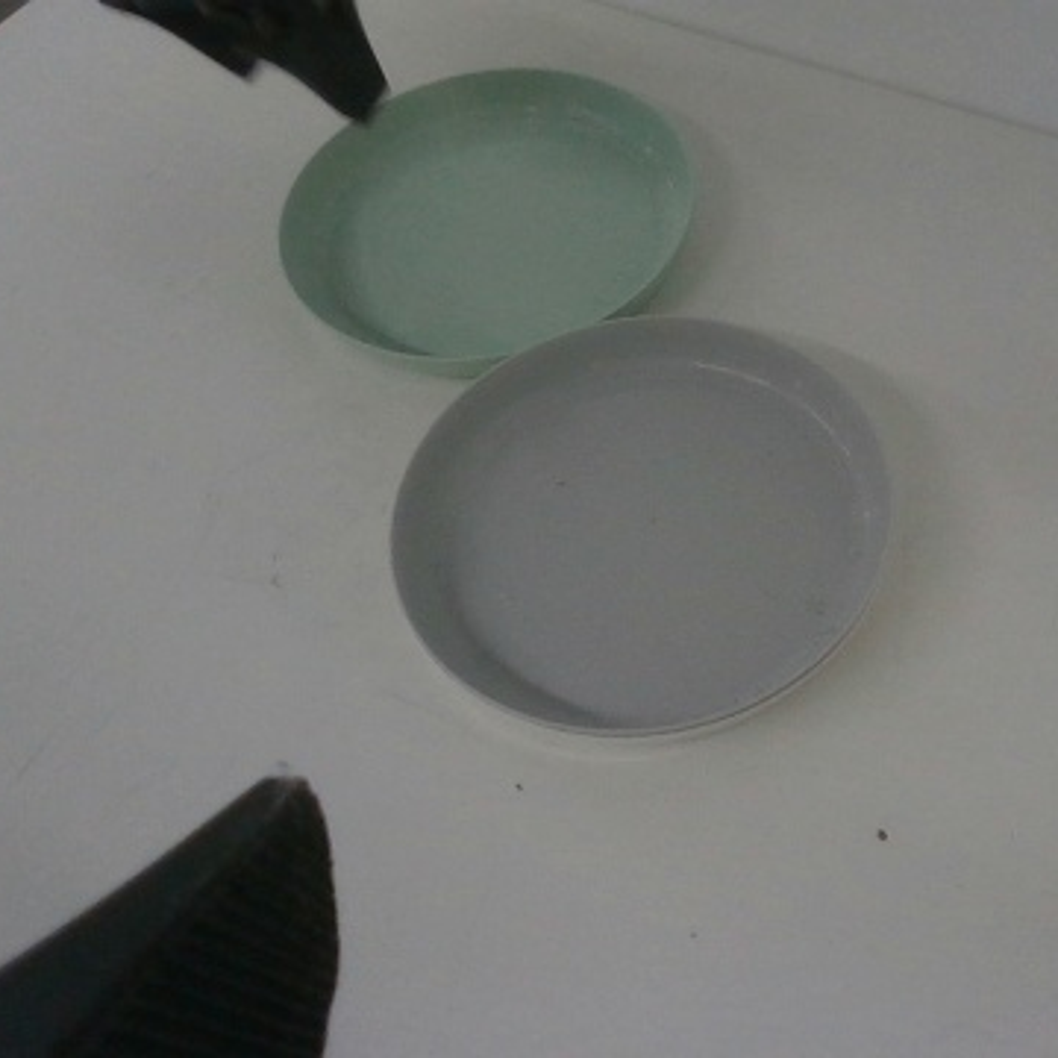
The estimated width of the mint green bowl is 182 mm.
